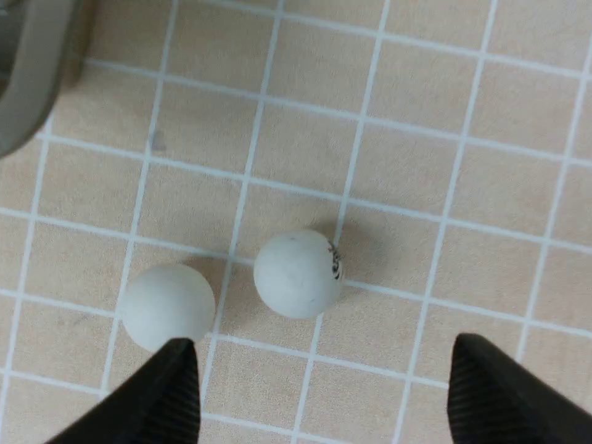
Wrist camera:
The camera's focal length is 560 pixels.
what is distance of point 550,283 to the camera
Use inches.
I'd say 10.3 inches.
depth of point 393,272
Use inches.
Approximately 10.4 inches.
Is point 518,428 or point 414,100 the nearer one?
Looks like point 518,428.
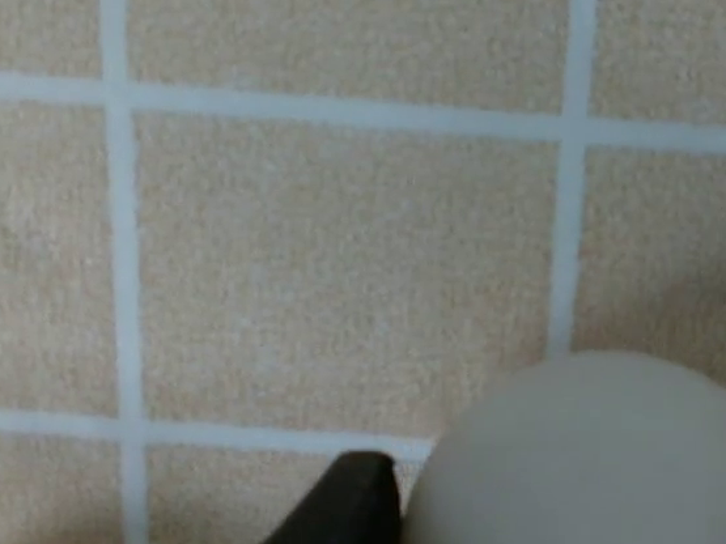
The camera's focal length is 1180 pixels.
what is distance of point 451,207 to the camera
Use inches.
I'd say 5.0 inches.
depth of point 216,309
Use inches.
Approximately 5.4 inches.
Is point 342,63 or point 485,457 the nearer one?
Looks like point 485,457.
